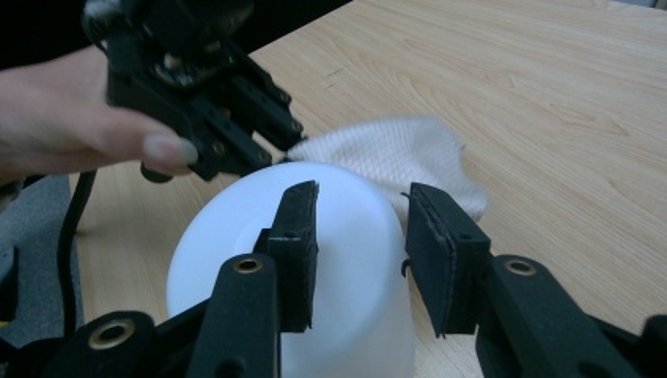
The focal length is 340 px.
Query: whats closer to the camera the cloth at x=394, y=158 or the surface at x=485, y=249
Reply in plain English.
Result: The surface at x=485, y=249 is in front.
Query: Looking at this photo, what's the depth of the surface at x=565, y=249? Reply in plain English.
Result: Depth: 21.2 centimetres.
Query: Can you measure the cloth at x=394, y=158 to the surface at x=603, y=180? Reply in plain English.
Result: Approximately 16.9 centimetres.
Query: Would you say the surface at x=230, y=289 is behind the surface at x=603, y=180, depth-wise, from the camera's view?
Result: Nope
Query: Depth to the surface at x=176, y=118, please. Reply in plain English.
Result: Estimated at 15.8 centimetres.
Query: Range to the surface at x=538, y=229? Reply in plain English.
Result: Approximately 22.4 centimetres.
